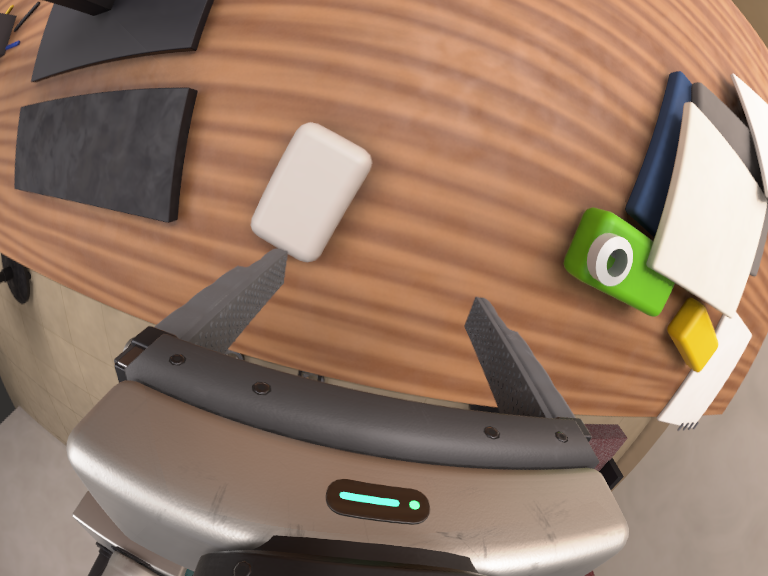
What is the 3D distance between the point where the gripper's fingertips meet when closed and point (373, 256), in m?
0.16

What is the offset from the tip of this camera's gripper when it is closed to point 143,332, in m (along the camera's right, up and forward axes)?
(-0.077, -0.014, -0.126)

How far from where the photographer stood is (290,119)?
0.30 m

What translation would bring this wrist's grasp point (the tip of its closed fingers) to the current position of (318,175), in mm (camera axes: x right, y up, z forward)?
(-62, 113, 87)

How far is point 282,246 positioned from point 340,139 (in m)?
0.13

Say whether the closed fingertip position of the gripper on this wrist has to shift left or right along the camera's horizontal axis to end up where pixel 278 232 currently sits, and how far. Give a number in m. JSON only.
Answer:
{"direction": "left", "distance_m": 0.108}

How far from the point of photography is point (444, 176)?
0.33 metres

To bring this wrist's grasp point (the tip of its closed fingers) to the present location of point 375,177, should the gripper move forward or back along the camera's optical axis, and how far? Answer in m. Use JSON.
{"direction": "forward", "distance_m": 0.119}

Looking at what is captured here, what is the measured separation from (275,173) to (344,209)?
8.3 cm

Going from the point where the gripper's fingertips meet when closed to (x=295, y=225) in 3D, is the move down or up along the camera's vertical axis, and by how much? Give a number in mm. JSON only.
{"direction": "up", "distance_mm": 66}

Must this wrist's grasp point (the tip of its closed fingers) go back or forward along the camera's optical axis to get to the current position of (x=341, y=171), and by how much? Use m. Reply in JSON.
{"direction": "forward", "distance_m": 0.085}

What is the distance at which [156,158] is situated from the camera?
29.4 cm

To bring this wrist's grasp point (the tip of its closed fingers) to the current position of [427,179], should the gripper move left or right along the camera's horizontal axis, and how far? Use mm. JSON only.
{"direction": "right", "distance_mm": 51}

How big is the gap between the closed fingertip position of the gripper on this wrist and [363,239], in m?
0.16

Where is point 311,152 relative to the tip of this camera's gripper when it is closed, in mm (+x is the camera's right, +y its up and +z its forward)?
(-69, 136, 78)

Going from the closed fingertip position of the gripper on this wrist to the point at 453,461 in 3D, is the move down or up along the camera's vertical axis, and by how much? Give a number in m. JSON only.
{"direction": "down", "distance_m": 0.037}

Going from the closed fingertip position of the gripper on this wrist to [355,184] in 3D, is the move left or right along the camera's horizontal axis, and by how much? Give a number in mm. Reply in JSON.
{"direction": "left", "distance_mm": 25}

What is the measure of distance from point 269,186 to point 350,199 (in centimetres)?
8.7

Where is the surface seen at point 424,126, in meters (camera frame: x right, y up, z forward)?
(0.043, 0.173, 0.306)

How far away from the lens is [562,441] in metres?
0.07
